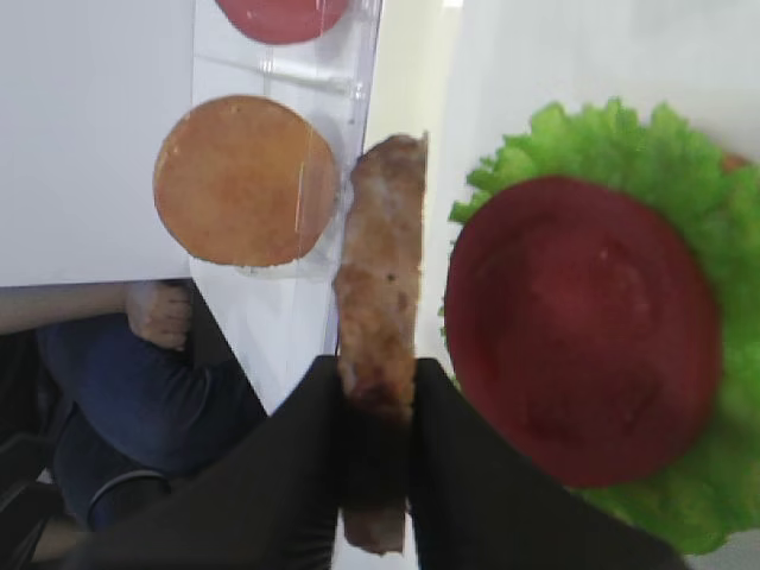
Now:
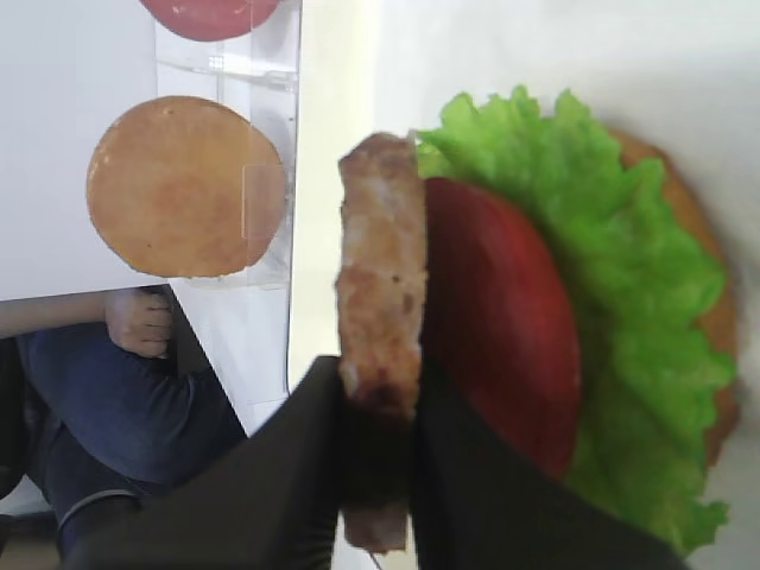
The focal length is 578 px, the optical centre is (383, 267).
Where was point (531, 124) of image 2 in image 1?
[626, 132]
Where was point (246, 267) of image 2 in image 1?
[295, 260]
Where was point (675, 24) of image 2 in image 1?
out of view
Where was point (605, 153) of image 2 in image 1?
[702, 160]
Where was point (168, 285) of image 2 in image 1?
[190, 279]
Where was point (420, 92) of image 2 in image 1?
[495, 99]
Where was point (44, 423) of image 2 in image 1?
[55, 410]
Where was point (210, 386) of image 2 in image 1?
[226, 379]
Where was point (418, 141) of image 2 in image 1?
[502, 145]
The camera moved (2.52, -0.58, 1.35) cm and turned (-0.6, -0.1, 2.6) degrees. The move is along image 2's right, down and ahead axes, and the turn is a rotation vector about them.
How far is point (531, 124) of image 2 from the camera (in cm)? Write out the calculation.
In image 1: (626, 132)
Lens distortion: small
Corrected for the turn = (626, 132) rotated by (0.6, 0.1, -2.6) degrees = (621, 115)
Parallax in x = 621 - 531 = 90 px
Pixels from centre = 621 - 383 = 238 px
Depth = (focal length × move right - pixels from centre × move ahead) / parallax = (578 × 2.52 - 238 × 1.35) / 90 = (1456.56 - 321.3) / 90 = 1135.26 / 90 = 12.6 cm
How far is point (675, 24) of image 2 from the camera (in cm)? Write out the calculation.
In image 1: out of view, so can't triangulate
Depth by eye ≈ 11.6 cm
